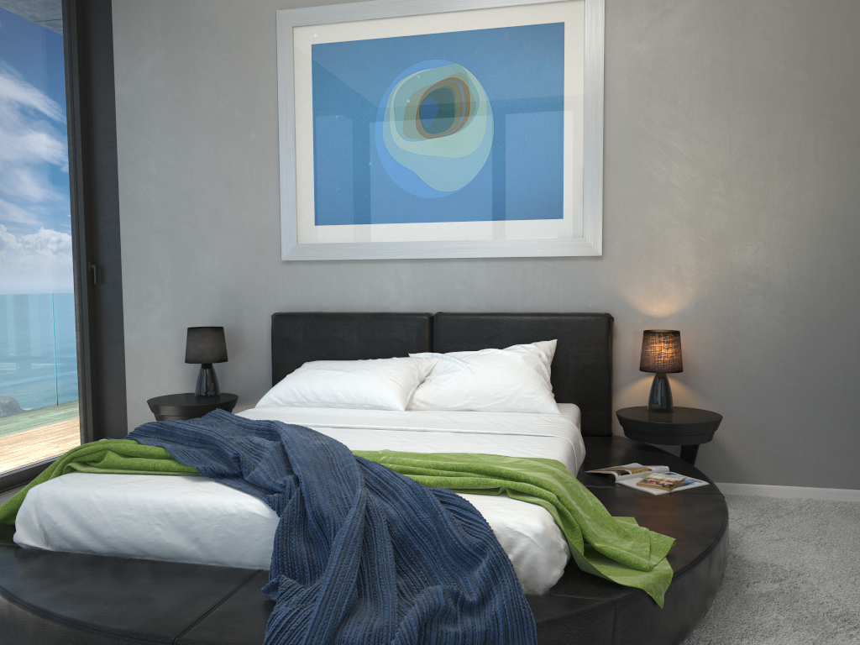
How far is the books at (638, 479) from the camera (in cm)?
304.3
